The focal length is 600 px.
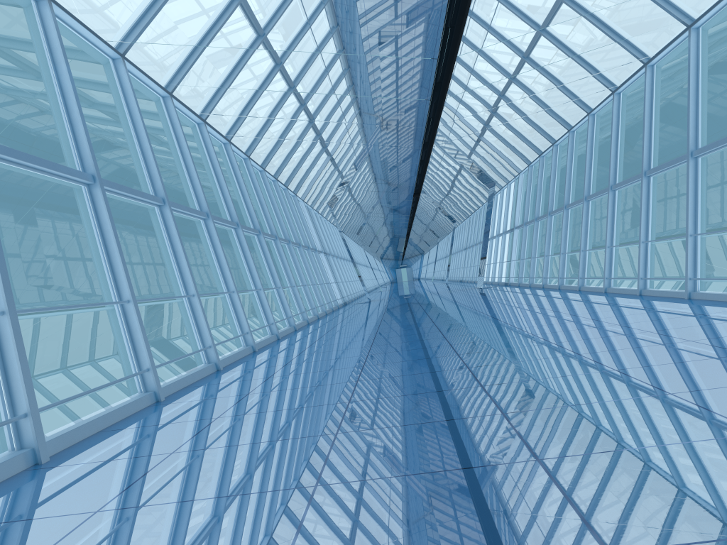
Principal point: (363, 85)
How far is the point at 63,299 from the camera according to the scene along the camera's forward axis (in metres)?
32.4

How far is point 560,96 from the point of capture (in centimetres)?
1289

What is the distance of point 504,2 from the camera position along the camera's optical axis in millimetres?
6777

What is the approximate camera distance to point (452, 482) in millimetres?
2557

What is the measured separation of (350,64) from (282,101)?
2595mm

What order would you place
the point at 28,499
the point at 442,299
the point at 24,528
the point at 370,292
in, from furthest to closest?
the point at 370,292, the point at 442,299, the point at 28,499, the point at 24,528

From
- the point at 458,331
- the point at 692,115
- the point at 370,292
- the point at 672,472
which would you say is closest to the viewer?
the point at 672,472

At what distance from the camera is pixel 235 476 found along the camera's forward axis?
9.91ft

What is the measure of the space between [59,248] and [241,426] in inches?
1362

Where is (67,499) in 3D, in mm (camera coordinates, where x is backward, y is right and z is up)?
(-2975, -1464, -2053)

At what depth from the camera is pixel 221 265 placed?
32.6 feet

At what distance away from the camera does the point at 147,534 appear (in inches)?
94.1

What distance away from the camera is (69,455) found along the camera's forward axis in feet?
12.8

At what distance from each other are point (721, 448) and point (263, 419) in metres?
2.98

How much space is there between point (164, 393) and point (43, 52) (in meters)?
42.3

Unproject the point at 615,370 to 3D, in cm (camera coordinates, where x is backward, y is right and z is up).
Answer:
(-450, 188, -214)

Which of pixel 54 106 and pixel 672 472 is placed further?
pixel 54 106

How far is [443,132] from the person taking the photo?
12540 mm

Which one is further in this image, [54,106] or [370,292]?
[370,292]

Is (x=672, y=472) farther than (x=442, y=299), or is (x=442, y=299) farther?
(x=442, y=299)

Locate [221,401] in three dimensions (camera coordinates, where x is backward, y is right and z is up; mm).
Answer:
(-5292, -1253, -2783)

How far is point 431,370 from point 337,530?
360 centimetres

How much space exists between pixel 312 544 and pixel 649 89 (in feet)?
39.9
